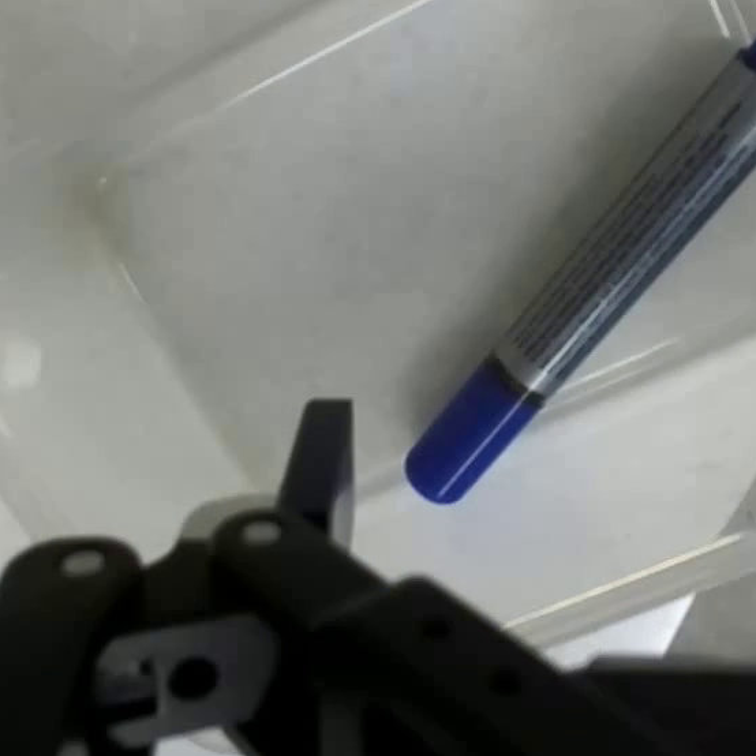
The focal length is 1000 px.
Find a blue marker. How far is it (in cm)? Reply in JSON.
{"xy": [745, 112], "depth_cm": 20.6}
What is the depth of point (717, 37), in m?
0.22
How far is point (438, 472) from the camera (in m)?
0.25
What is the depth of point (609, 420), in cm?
25.2
